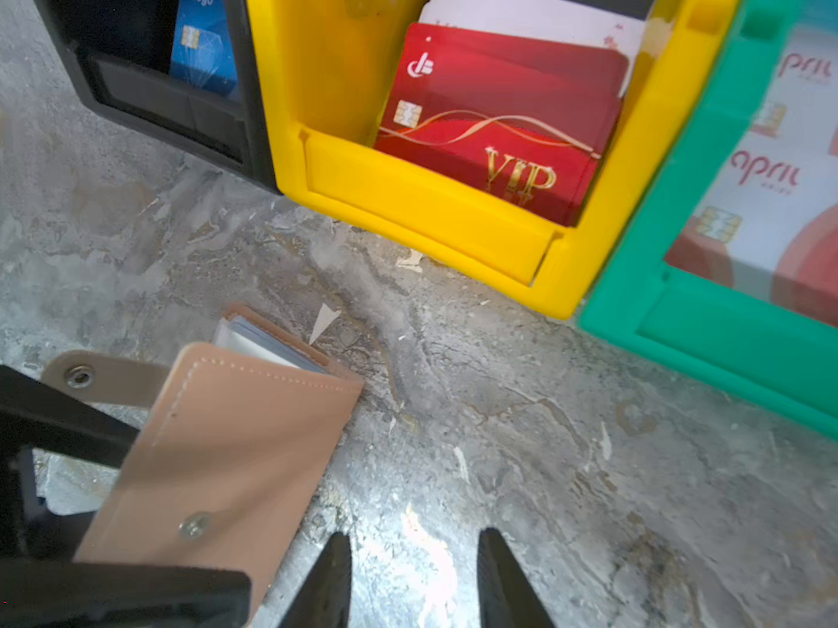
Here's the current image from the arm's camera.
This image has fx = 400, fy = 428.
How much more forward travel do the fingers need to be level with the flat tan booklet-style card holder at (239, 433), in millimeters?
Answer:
30
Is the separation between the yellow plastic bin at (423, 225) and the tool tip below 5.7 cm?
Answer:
no
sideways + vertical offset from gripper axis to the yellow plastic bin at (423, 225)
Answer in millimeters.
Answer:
right: 1, then up: 56
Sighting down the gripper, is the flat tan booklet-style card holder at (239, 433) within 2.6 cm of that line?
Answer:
no
